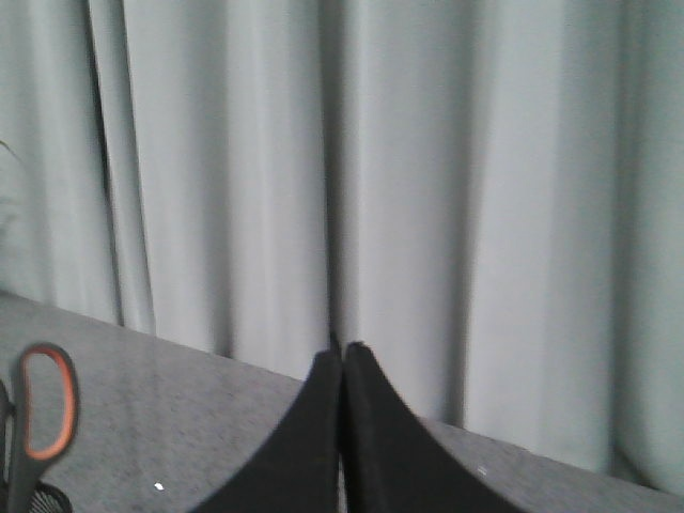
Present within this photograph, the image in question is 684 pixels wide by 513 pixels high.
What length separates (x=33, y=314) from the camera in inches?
30.53

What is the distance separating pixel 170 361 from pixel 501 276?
0.408m

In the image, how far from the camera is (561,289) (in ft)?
1.372

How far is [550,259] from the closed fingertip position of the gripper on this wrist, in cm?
34.1

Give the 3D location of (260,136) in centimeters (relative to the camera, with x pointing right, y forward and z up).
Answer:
(-8.7, 52.9, 11.0)

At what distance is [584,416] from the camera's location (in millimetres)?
444

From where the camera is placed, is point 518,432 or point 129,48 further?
point 129,48

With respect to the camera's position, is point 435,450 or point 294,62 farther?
point 294,62

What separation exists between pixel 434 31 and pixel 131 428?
45.9 centimetres

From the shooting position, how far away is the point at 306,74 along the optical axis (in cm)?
50.3

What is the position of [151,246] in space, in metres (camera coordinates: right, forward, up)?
(-0.245, 0.660, -0.001)

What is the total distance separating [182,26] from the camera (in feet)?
1.855

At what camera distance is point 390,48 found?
447 millimetres

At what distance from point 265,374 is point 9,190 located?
510 millimetres

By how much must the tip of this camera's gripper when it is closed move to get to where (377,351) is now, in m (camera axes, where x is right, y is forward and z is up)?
(0.032, 0.415, -0.076)

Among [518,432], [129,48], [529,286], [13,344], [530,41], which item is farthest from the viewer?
[13,344]

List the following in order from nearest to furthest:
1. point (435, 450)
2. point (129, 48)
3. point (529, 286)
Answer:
point (435, 450)
point (529, 286)
point (129, 48)

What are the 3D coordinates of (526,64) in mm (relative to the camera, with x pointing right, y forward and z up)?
(139, 406, 139)

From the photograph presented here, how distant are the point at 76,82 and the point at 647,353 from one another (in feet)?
2.278

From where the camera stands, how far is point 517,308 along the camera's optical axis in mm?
448

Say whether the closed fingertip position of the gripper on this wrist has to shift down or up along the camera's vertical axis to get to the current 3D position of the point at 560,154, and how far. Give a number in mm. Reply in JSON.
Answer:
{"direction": "up", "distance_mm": 100}

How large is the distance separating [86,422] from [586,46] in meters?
0.549

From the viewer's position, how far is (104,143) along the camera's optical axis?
2.268 feet

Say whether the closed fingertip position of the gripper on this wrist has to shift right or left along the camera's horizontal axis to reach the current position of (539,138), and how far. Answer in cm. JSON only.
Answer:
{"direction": "right", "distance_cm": 14.9}

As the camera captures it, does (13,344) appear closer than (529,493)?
No

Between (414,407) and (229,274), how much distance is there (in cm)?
27.8

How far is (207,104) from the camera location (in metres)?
0.597
